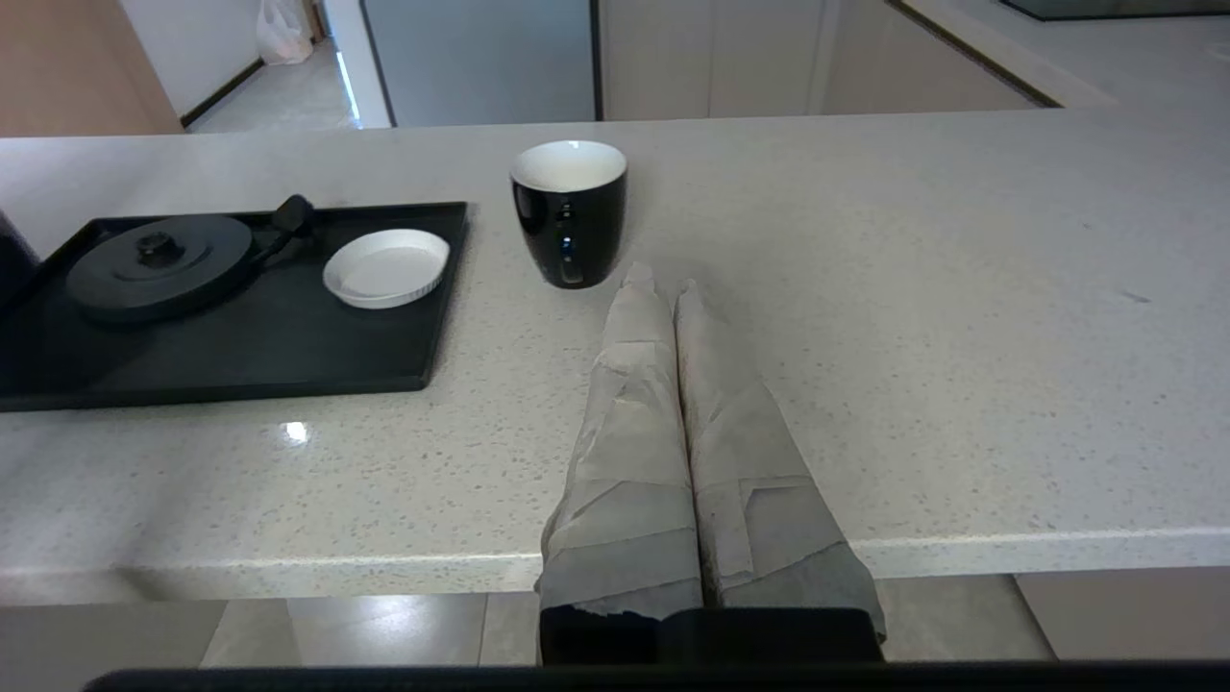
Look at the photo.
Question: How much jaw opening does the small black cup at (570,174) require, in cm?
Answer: about 8 centimeters

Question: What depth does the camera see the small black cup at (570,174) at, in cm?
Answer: about 51 centimeters

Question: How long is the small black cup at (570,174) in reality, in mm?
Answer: about 124 millimeters

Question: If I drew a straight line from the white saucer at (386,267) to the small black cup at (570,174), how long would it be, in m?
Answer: about 0.17 meters

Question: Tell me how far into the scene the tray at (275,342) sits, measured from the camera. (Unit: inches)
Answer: about 18 inches

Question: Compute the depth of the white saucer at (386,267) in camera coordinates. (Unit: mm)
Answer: about 513 millimeters

